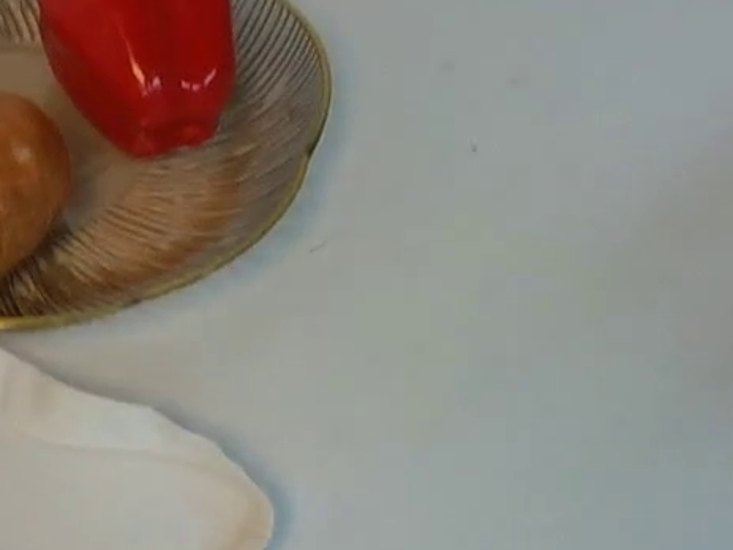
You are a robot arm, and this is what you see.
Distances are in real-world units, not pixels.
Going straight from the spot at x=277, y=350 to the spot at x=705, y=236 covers 19.8 cm.
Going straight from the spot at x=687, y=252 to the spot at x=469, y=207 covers 9.3 cm.
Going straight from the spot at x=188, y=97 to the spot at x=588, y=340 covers 18.3 cm.
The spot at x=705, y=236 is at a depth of 61.6 cm.
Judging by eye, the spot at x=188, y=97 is 54.4 cm from the camera.
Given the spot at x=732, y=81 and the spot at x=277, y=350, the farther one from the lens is the spot at x=732, y=81.
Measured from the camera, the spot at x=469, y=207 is 60.5 cm away.
